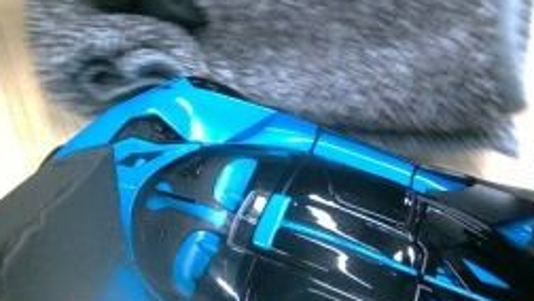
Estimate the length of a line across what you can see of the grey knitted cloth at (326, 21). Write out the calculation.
True size ≈ 13.3 cm
Endpoints: (28, 21), (528, 21)
Size in the image = 528 − 28 = 500 px
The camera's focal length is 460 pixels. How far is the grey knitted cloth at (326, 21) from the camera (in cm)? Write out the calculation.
Distance from the camera = focal length × true size ÷ size in the image = 460 × 13.3 ÷ 500 = 12.2 cm
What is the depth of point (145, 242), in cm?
8.5
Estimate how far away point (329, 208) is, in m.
0.095
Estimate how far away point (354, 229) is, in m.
0.092
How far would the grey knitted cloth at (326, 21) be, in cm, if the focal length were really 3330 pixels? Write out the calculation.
Distance from the camera = focal length × true size ÷ size in the image = 3330 × 13.3 ÷ 500 = 88.6 cm
